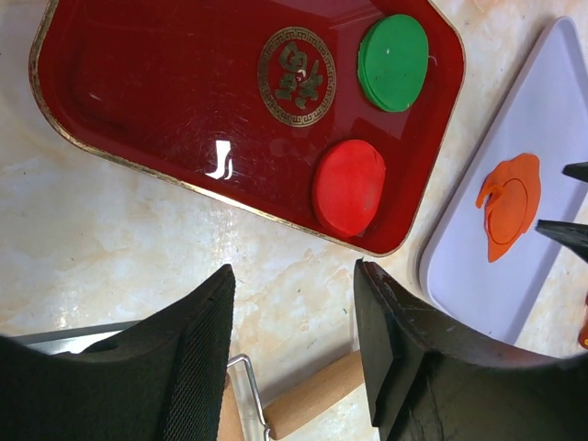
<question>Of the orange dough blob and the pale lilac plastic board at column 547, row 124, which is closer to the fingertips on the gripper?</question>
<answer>The orange dough blob.</answer>
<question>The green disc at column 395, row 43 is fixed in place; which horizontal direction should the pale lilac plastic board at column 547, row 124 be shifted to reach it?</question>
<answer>Left.</answer>
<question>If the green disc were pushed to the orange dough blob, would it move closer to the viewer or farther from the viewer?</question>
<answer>Farther.</answer>
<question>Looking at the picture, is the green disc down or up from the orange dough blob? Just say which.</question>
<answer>Up.</answer>
